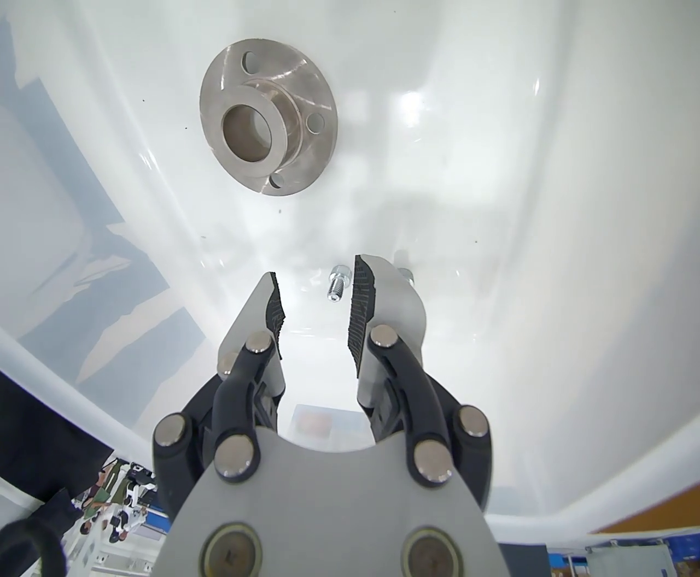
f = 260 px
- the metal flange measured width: 2 inches
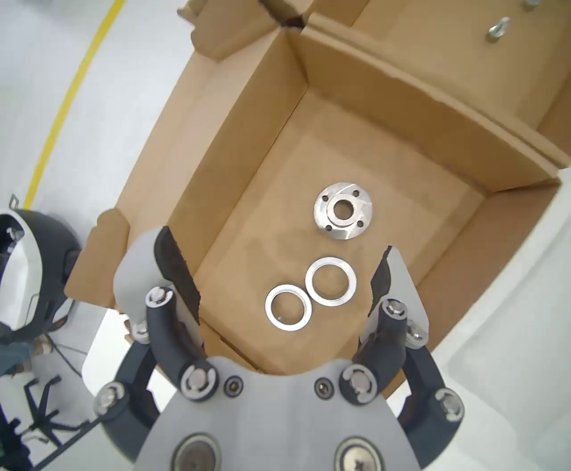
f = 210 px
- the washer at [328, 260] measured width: 2 inches
